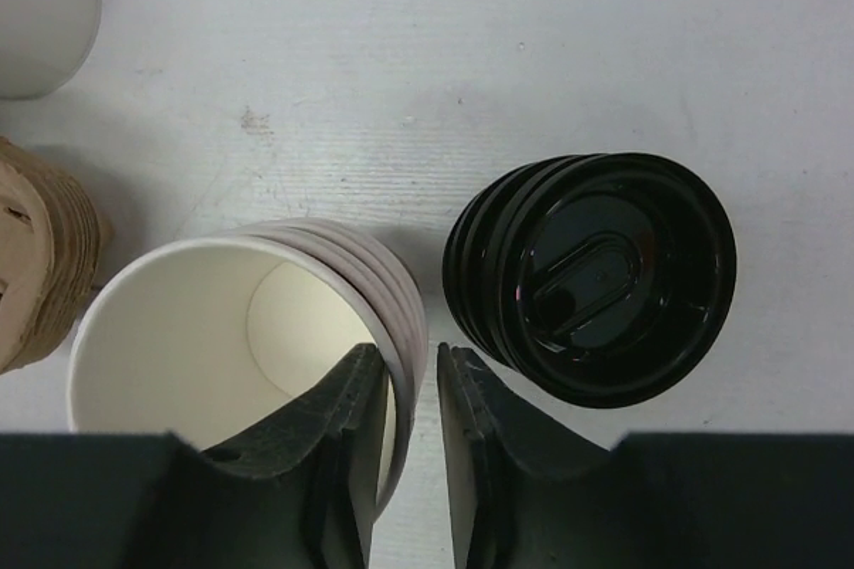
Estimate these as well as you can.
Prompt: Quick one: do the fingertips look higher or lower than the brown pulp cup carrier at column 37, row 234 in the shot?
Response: Lower

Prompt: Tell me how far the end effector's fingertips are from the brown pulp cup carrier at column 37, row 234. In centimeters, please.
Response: About 18.1 cm

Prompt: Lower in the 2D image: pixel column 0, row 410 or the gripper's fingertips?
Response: Pixel column 0, row 410

